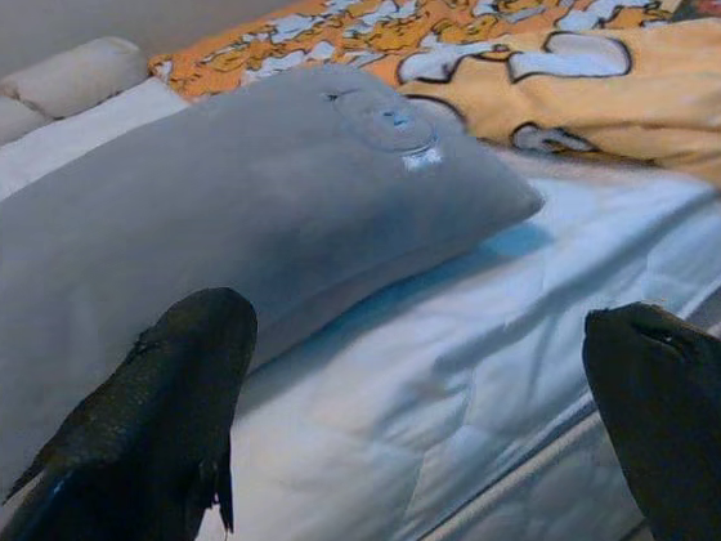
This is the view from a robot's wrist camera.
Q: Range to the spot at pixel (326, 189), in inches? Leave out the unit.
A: 11.7
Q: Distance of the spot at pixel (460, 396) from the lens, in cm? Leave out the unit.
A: 32.2
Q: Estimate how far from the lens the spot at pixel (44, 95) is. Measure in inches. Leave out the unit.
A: 40.7
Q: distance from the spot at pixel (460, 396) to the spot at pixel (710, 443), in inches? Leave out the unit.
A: 10.4
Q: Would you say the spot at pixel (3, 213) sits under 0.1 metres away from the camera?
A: No
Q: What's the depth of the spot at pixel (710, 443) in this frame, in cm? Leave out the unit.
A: 6.4
